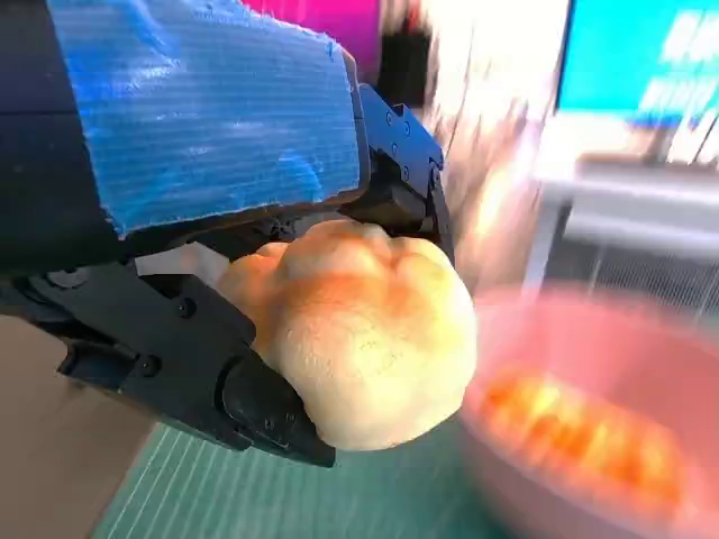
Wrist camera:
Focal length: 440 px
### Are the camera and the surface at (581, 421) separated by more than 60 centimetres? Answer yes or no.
No.

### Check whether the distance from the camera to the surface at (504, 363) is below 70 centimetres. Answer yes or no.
Yes.

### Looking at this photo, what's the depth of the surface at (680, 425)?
27.9 centimetres.

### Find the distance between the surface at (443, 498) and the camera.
27.2 centimetres.

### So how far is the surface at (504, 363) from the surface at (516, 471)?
12.6 centimetres.

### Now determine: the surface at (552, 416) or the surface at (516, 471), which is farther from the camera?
The surface at (552, 416).

